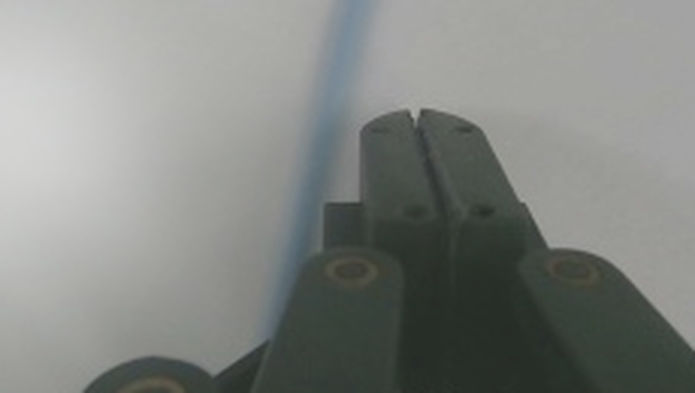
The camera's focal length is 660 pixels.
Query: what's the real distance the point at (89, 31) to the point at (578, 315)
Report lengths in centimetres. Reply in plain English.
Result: About 11.0 cm.
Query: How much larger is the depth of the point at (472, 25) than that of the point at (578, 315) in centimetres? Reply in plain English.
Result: It's 6.0 cm farther away.
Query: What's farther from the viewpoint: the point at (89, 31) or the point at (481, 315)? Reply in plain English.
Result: I'd go with the point at (89, 31).
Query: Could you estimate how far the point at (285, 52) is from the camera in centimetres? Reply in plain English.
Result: Close to 12.8 cm.
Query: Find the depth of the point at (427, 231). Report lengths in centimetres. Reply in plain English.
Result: Its depth is about 7.5 cm.
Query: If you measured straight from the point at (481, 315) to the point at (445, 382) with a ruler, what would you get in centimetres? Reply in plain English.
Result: It's about 0.9 cm.
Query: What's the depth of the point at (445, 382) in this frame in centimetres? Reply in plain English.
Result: Maybe 7.8 cm.
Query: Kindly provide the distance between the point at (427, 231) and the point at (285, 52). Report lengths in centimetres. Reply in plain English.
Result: My estimate is 6.5 cm.
